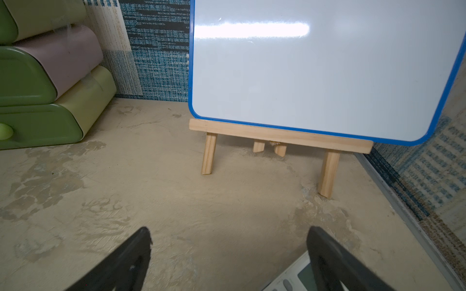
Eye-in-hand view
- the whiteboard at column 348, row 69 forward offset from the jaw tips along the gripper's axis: 14.3 centimeters
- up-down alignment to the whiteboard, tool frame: up by 7.6 centimeters
